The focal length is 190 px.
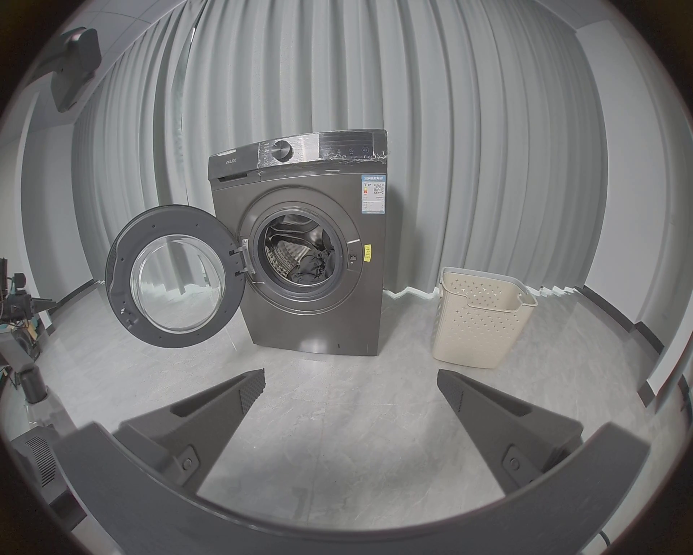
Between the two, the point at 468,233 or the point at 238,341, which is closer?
the point at 238,341

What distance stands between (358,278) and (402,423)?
52.1cm

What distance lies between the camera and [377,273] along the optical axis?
606 mm

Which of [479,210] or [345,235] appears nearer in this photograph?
[345,235]

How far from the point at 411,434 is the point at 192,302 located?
64.34 inches

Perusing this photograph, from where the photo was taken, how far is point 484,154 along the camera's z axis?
834 millimetres

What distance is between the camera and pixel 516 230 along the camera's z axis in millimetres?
990

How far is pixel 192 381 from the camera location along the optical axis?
0.619m

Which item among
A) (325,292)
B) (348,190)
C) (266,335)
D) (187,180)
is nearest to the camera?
(348,190)

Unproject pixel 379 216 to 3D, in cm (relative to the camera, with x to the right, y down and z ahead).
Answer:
(9.6, -17.6, 52.8)

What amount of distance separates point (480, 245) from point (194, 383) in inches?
70.30

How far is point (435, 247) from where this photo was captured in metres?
1.126

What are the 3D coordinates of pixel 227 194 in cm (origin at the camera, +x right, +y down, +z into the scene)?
(-40.2, -28.0, 53.3)

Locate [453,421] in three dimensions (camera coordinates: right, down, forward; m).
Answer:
(0.369, 0.495, 0.488)

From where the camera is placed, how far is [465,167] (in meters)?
0.886

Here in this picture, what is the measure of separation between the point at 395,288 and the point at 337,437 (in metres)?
0.964

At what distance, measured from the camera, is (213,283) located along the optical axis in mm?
539

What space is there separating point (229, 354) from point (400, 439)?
829 millimetres

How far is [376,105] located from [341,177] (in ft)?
2.469

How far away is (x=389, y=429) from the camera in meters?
0.499

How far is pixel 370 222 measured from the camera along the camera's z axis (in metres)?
0.539

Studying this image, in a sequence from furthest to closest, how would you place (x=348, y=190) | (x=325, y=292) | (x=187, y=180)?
(x=187, y=180) → (x=325, y=292) → (x=348, y=190)

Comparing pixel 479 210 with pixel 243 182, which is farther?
pixel 479 210
